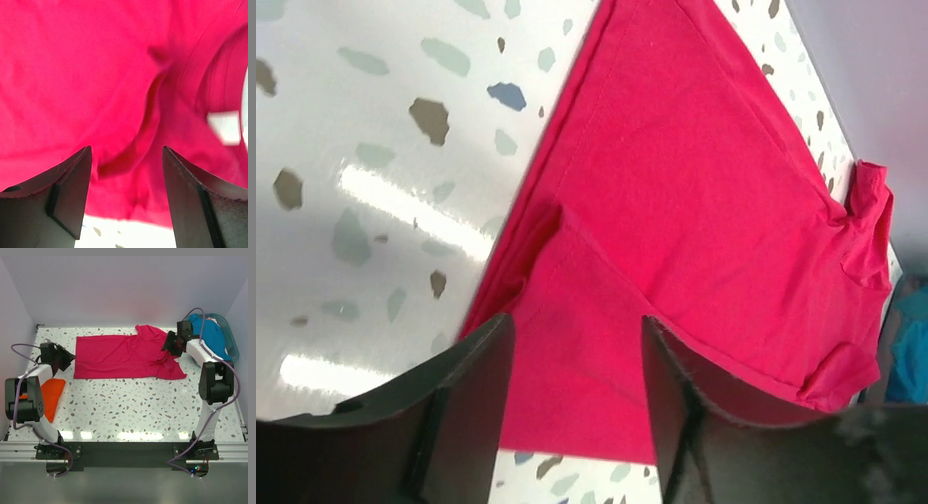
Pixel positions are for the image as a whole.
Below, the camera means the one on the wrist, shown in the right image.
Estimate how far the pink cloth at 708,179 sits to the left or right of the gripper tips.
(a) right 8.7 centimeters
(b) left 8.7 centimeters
a
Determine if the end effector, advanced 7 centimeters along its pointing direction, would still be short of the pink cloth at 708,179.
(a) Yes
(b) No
a
